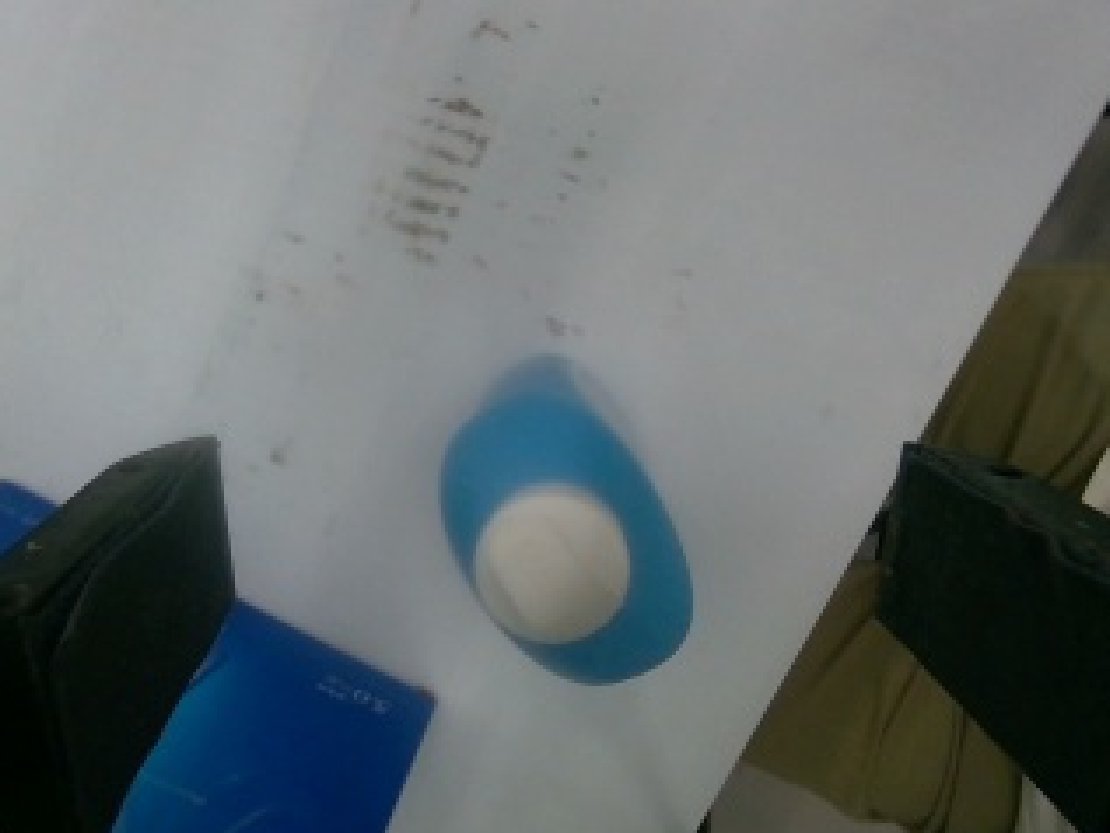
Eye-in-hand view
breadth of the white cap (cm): 3.2
